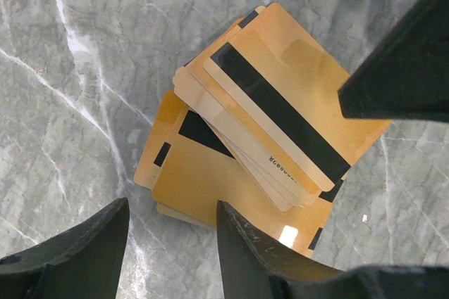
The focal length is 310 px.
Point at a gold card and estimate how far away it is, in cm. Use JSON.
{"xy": [271, 67], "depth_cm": 14.2}
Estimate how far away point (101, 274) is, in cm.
9.9
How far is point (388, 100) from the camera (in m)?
0.105
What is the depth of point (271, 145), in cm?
14.4
